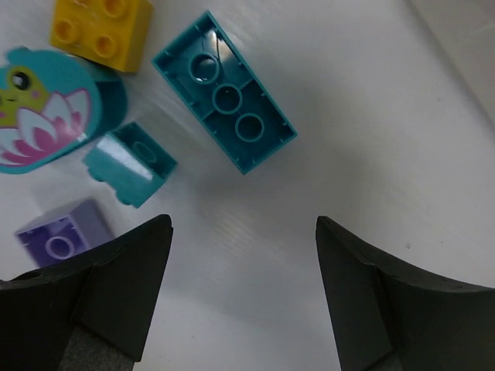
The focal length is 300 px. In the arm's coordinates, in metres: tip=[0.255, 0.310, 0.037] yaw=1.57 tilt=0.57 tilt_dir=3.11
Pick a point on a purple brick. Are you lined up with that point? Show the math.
Purple brick: at (74, 228)
Spot straight below the gripper: (243, 205)
Error right in the picture ≈ -0.083 m
Error up in the picture ≈ -0.004 m
Picture right, in the arm's axes = (cos(yaw), sin(yaw)) = (cos(1.57), sin(1.57)) = (0.001, 1.000)
Picture up, in the arm's axes = (-sin(yaw), cos(yaw)) = (-1.000, 0.001)
Move = error right × picture right + error up × picture up = -0.083 × (0.001, 1.000) + (-0.004) × (-1.000, 0.001) = (0.004, -0.083) m
New position = tip + move = (0.255, 0.310) + (0.004, -0.083) = (0.259, 0.227) m
Distance to move = √(0.004² + (-0.083)²) = 0.083 m
Lined up (within 0.02 m)? 0.083 ≥ 0.02, so no
